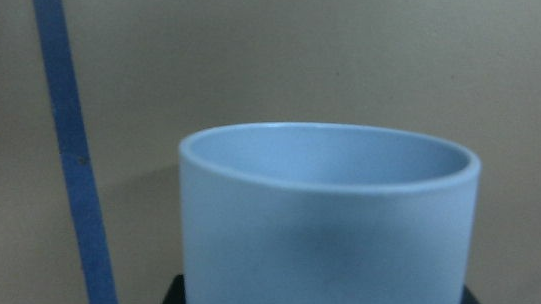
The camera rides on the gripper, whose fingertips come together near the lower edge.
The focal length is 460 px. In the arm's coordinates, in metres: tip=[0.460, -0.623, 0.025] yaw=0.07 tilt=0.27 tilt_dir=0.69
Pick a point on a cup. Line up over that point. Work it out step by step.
Cup: pixel (327, 231)
Going straight down, the gripper lands at: (312, 292)
Gap right in the picture: about -0.013 m, after correcting for the viewing angle (in raw pixels, the point is right of the landing spot)
Gap up in the picture: about 0.031 m
Picture right, in the arm's axes = (cos(yaw), sin(yaw)) = (cos(0.07), sin(0.07)) = (0.998, 0.070)
Picture up, in the arm's axes = (-sin(yaw), cos(yaw)) = (-0.070, 0.998)
Move = gap right * picture right + gap up * picture up = -0.013 * (0.998, 0.070) + 0.031 * (-0.070, 0.998) = (-0.015, 0.030) m
Target = tip + move = (0.460, -0.623) + (-0.015, 0.030) = (0.445, -0.593) m
Length of the move = sqrt((-0.015)^2 + 0.030^2) = 0.034 m
Lined up before the move (within 0.02 m)? 0.034 >= 0.02, so no
